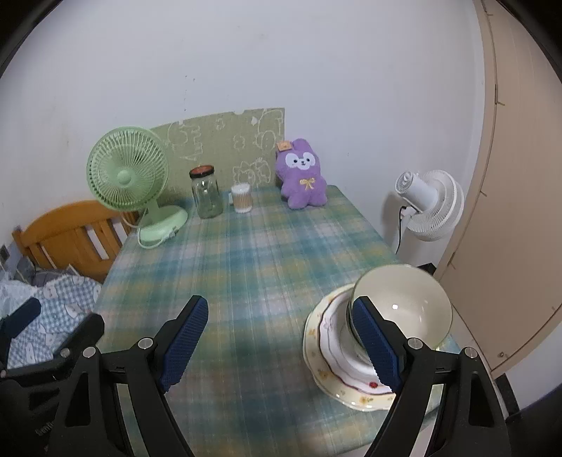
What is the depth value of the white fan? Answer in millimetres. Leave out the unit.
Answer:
625
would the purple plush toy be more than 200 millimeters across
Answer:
no
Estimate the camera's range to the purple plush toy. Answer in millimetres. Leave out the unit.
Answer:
593
